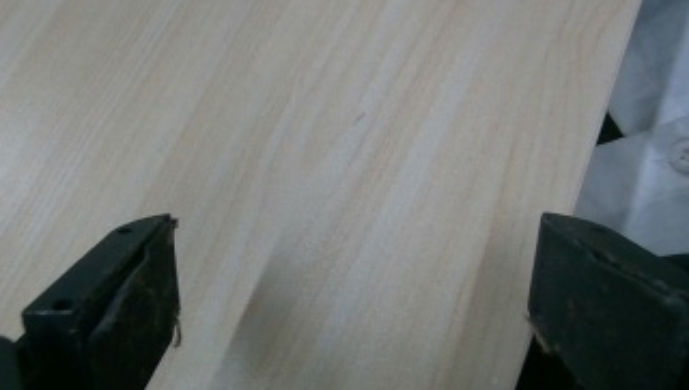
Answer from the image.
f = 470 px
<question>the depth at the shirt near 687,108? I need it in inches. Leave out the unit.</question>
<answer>5.3</answer>
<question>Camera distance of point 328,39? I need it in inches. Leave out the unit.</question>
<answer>5.7</answer>
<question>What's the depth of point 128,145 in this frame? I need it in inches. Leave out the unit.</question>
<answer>5.7</answer>
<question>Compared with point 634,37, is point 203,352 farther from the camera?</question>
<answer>No</answer>
